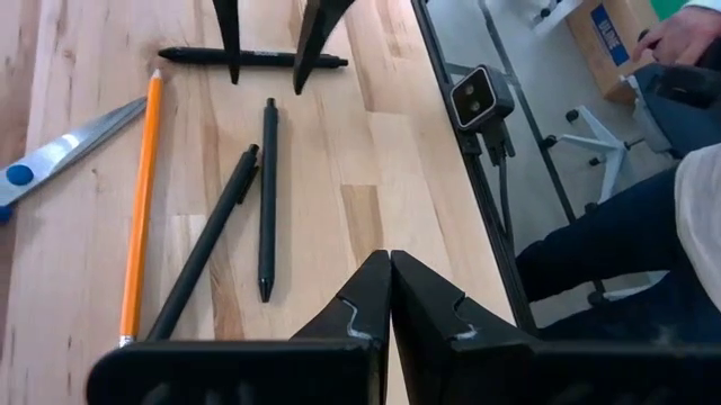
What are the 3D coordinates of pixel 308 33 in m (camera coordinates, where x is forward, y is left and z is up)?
(0.210, 0.032, 0.100)

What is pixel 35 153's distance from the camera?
19.1cm

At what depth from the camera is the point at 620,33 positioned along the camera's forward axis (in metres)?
2.348

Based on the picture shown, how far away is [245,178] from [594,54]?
2.995 meters

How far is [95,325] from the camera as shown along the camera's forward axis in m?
0.177

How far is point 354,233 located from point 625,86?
9.352 ft

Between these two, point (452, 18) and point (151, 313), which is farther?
point (452, 18)

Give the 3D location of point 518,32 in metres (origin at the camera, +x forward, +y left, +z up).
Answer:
(2.269, -0.976, 1.089)

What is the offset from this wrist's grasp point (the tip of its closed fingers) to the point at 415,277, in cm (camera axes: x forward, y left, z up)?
(-2.6, -0.2, 0.3)

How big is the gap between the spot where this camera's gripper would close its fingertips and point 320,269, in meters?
0.138

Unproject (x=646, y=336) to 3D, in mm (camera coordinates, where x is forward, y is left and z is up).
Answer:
(621, -487, -226)

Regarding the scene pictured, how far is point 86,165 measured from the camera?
0.201 m

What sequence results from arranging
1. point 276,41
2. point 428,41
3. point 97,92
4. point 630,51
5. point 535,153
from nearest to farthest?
point 97,92
point 276,41
point 428,41
point 535,153
point 630,51

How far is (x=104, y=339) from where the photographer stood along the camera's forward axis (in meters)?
0.177

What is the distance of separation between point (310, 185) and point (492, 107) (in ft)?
0.585

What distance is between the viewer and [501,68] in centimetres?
201.5

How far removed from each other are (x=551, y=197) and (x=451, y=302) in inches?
76.89

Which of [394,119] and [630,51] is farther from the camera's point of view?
[630,51]

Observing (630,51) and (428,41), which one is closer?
(428,41)

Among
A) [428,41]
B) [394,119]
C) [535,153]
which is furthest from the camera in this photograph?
[535,153]

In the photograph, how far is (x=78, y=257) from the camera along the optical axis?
18.4 cm

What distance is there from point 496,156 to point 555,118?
2.068 meters

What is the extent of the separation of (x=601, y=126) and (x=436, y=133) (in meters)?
2.193

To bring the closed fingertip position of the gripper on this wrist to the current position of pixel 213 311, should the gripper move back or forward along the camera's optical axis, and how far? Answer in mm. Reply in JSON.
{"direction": "forward", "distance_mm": 93}

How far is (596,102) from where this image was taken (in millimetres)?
2385

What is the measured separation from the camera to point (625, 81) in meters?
2.342

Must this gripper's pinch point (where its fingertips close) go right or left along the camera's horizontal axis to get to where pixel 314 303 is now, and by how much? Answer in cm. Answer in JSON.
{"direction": "left", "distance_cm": 4.0}
